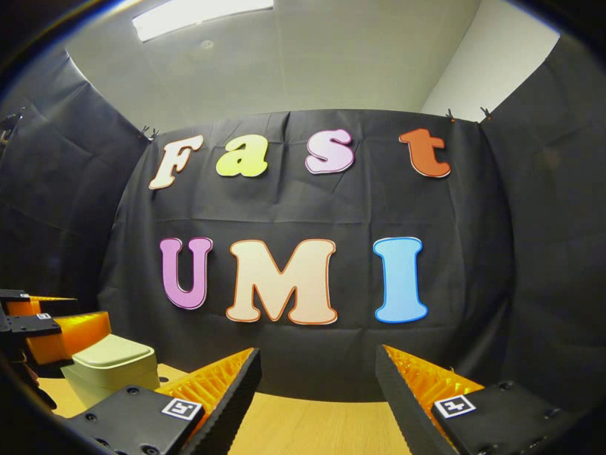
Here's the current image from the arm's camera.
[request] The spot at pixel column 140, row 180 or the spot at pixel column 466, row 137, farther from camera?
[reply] spot at pixel column 140, row 180
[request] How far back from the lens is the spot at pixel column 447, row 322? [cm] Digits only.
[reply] 60.6
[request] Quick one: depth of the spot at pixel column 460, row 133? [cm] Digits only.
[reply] 89.6
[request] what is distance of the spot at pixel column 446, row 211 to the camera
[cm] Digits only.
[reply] 75.5
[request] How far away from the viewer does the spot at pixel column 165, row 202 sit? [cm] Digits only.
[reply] 99.9
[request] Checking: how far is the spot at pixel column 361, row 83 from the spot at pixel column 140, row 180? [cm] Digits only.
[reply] 239.0
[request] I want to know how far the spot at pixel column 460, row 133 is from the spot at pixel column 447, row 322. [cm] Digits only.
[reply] 98.8
